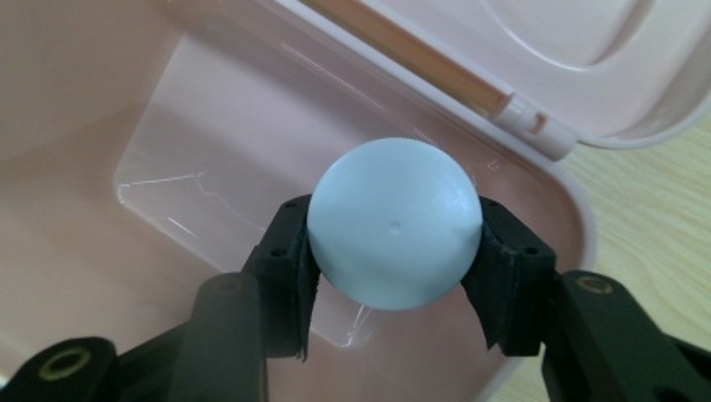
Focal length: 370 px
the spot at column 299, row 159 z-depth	8.9 inches
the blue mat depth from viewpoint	Not in frame
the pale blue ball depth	3.3 inches
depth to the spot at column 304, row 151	8.9 inches
